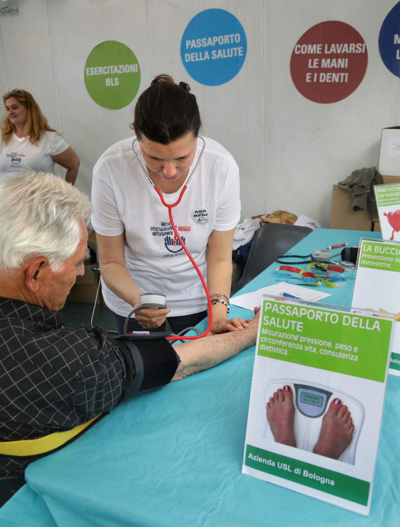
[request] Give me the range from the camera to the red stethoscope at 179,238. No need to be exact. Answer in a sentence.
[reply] From where the picture was taken, the red stethoscope at 179,238 is about 1.50 metres away.
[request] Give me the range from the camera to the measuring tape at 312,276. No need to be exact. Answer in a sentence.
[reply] From where the picture was taken, the measuring tape at 312,276 is about 1.77 metres away.
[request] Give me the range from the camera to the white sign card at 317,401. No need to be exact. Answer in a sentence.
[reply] From where the picture was taken, the white sign card at 317,401 is about 0.97 metres away.
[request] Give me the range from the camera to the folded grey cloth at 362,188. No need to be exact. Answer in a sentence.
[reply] From where the picture was taken, the folded grey cloth at 362,188 is about 2.97 metres away.
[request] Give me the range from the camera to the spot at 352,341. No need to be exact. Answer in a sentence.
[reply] From where the picture was taken, the spot at 352,341 is about 0.94 metres away.
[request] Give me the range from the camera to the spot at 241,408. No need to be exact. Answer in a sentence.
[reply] From where the picture was taken, the spot at 241,408 is about 1.13 metres away.
